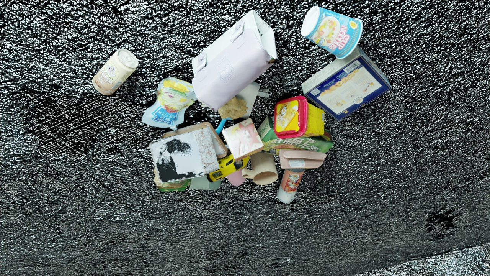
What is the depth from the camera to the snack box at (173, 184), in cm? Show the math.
Opposite edges: (153, 173), (189, 184)
Actual size across the view ≈ 12.7 cm
Size in the image = sqrt((189 - 153)^2 + (184 - 173)^2) = 38 px
Focal length ≈ 350 px
Distance from the camera = focal length * actual size / size in the image = 350 * 12.7 / 38 = 117.0 cm
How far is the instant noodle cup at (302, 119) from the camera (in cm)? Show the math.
Opposite edges: (274, 117), (324, 117)
Actual size across the view ≈ 14.4 cm
Size in the image = 324 - 274 = 50 px
Distance from the camera = focal length * actual size / size in the image = 350 * 14.4 / 50 = 100.8 cm
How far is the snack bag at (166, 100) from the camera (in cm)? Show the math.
Opposite edges: (183, 80), (158, 127)
Actual size across the view ≈ 14.7 cm
Size in the image = sqrt((183 - 158)^2 + (127 - 80)^2) = 53 px
Distance from the camera = focal length * actual size / size in the image = 350 * 14.7 / 53 = 97.1 cm
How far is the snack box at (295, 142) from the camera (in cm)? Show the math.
Opposite edges: (257, 129), (330, 148)
Actual size across the view ≈ 24.3 cm
Size in the image = sqrt((330 - 257)^2 + (148 - 129)^2) = 75 px
Distance from the camera = focal length * actual size / size in the image = 350 * 24.3 / 75 = 113.4 cm
